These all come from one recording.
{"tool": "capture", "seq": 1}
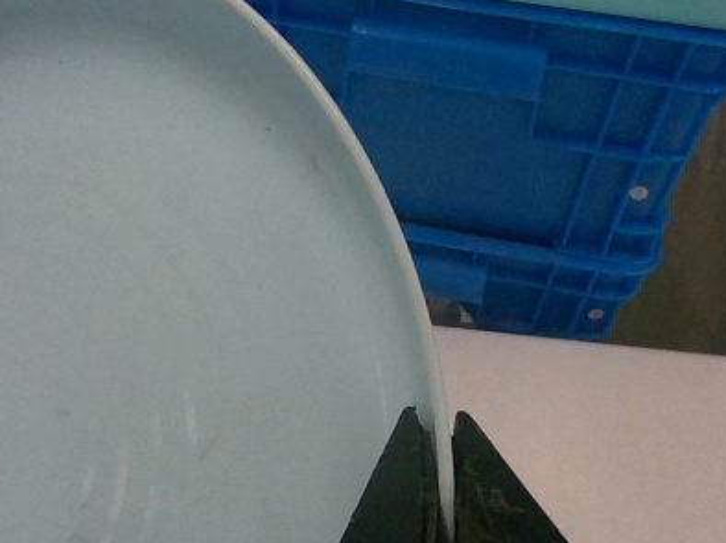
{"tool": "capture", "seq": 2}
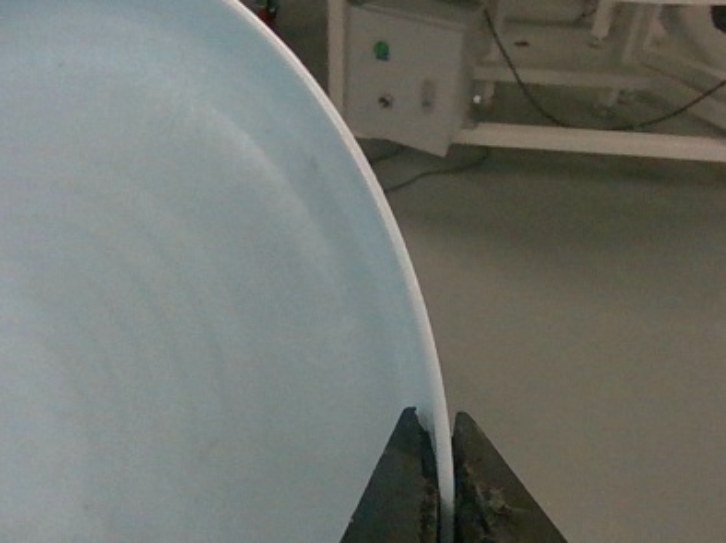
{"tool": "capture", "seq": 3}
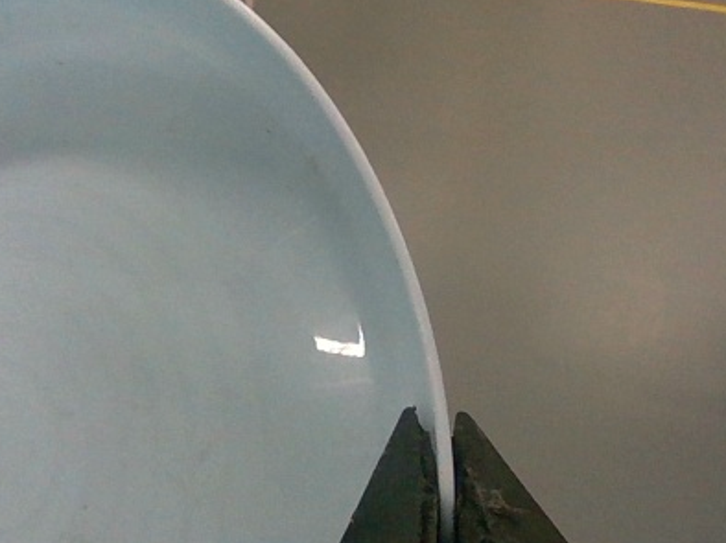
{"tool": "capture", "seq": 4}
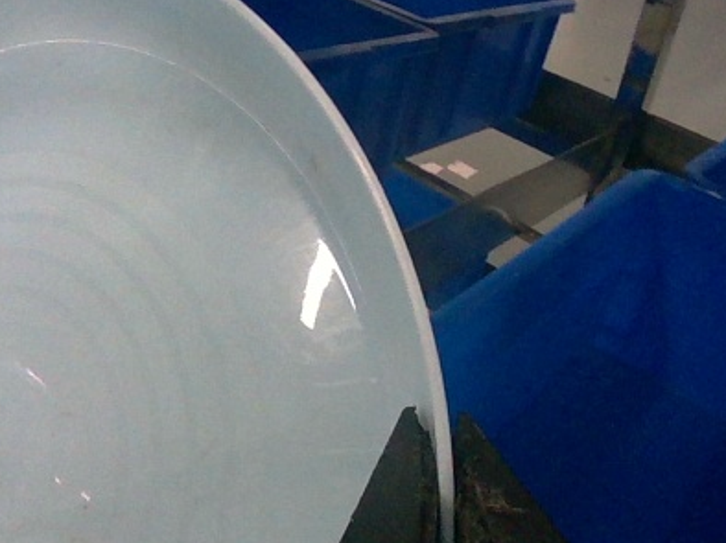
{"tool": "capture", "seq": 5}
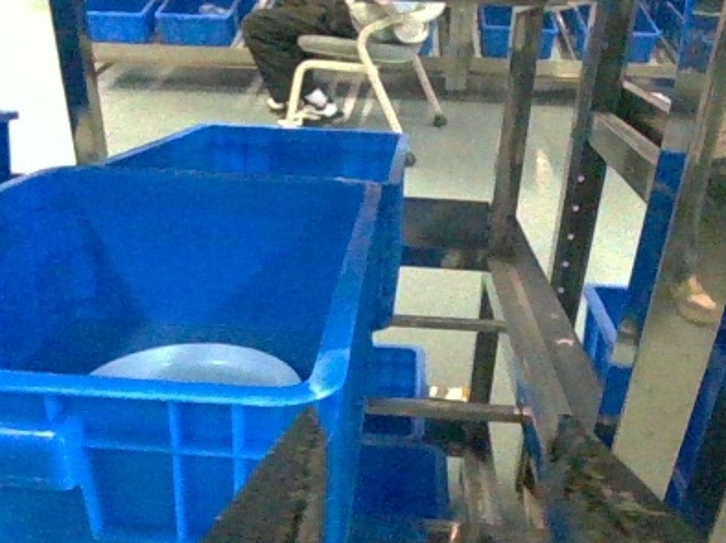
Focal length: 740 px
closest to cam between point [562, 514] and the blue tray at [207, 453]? point [562, 514]
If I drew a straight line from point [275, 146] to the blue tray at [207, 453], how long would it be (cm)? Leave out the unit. 89.3
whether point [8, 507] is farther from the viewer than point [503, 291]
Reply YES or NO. NO
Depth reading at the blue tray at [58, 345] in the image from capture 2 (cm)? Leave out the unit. 13.5
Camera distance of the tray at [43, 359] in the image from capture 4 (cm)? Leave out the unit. 13.1
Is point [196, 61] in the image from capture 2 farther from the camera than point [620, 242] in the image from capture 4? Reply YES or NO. NO
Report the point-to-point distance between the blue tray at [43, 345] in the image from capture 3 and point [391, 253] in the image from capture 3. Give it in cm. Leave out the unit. 7.7
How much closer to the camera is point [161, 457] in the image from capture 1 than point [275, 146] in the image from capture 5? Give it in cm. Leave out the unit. 103.5
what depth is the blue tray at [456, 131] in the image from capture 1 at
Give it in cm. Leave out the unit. 42.2
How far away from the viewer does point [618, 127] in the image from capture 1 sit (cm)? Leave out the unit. 40.4
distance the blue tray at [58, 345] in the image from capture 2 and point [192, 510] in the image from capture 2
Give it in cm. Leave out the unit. 4.0
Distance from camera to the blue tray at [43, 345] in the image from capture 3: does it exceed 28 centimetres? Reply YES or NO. NO
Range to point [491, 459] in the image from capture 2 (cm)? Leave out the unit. 8.5
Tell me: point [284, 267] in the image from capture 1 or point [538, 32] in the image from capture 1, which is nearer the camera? point [284, 267] in the image from capture 1
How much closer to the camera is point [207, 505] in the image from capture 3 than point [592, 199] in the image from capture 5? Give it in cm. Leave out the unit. 97.2
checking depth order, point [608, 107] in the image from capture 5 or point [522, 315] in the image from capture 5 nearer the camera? point [522, 315] in the image from capture 5
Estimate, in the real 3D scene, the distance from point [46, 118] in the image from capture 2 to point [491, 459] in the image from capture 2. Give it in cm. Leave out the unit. 10.3
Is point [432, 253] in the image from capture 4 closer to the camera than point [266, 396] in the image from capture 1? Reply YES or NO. NO
